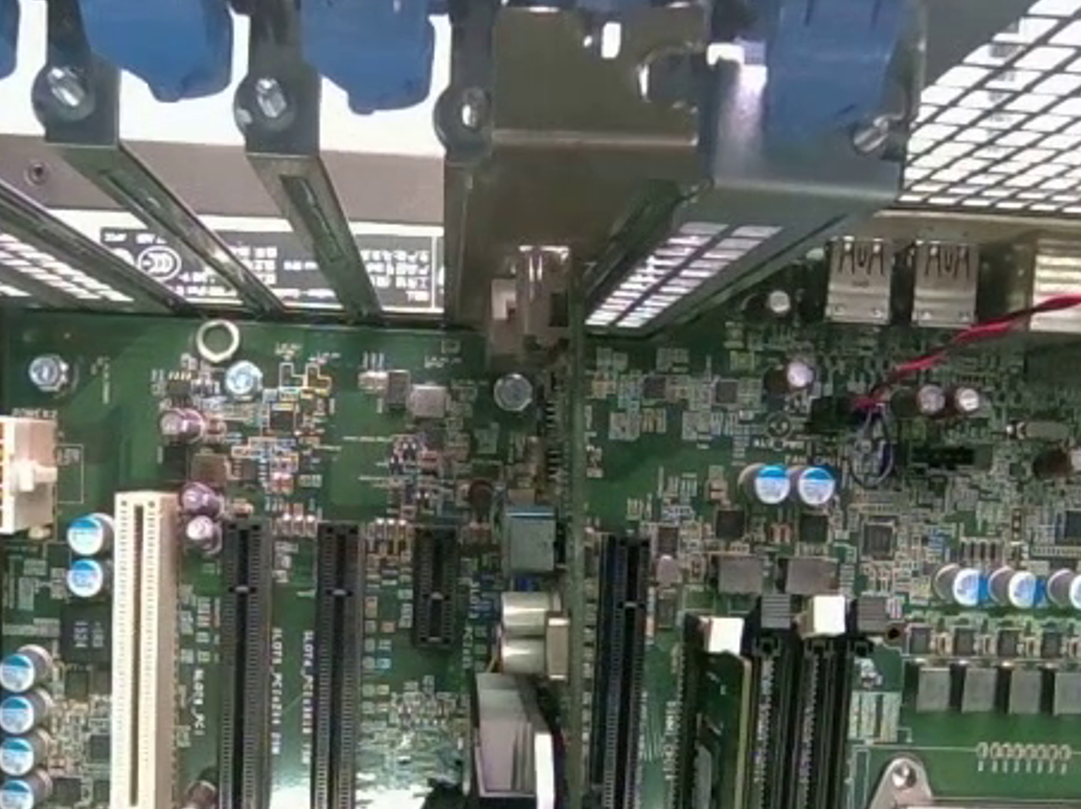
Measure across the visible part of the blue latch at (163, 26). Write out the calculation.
Real size: about 1.3 cm
Edges: (84, 26), (230, 26)
Size in pixels = 230 - 84 = 146 px
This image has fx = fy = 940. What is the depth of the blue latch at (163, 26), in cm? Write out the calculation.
Distance = focal length * real size / size in pixels = 940 * 1.3 / 146 = 8.4 cm
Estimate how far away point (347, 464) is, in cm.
20.5
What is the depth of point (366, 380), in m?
0.20
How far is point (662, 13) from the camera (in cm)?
9.1
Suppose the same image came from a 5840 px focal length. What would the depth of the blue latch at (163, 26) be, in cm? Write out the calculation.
Distance = focal length * real size / size in pixels = 5840 * 1.3 / 146 = 52.0 cm
